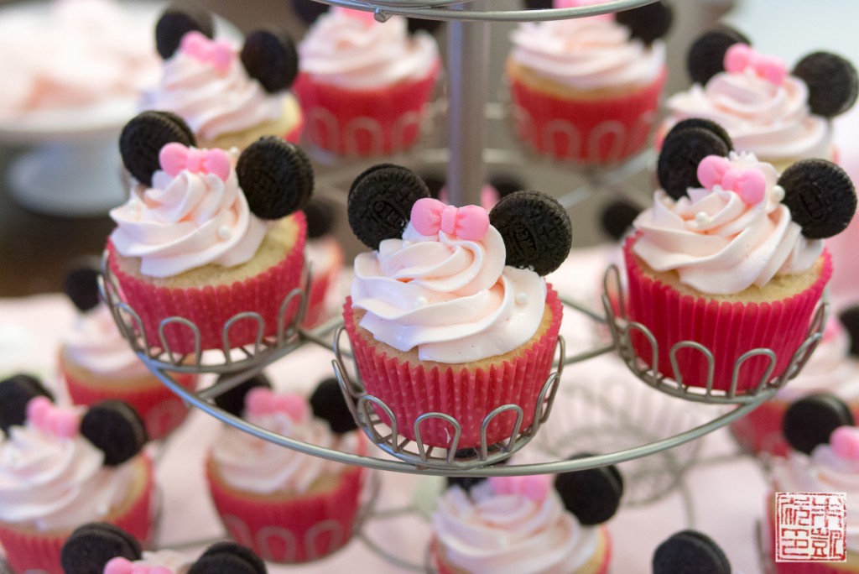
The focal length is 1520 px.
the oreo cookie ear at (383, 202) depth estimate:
47.2 cm
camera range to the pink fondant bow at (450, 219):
47.2 cm
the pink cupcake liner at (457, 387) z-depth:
47.6 cm
